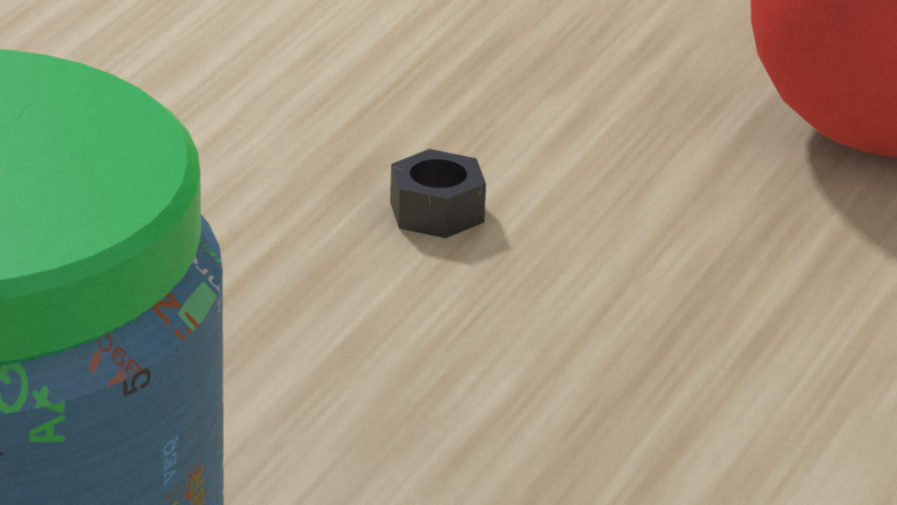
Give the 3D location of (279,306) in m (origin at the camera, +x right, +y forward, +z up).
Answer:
(-0.036, 0.680, -0.011)

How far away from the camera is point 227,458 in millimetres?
633

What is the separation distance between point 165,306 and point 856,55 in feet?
0.825

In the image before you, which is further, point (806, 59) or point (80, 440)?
point (806, 59)

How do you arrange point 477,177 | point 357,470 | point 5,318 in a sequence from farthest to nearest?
point 477,177 → point 357,470 → point 5,318

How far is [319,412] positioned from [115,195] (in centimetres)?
15.9

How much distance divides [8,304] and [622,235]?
257 millimetres

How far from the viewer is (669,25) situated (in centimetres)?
79.6

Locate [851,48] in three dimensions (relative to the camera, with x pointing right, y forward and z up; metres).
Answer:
(0.088, 0.706, 0.045)

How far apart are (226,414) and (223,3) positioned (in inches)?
7.07

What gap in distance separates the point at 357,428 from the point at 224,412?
27 mm

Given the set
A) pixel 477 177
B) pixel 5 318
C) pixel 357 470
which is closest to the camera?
pixel 5 318

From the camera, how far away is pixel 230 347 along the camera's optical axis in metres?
0.666

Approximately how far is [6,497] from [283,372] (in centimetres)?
17.5

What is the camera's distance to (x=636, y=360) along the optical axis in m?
0.667

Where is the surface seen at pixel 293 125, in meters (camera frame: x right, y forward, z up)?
(-0.036, 0.747, 0.029)

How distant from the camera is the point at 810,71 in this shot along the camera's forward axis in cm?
71.5

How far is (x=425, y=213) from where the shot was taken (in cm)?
70.4

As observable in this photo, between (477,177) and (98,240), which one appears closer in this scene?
(98,240)

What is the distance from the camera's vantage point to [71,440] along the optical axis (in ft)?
1.599

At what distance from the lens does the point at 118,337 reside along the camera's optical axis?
0.491 meters

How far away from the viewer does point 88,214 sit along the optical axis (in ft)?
1.610

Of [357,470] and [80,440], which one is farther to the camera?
[357,470]
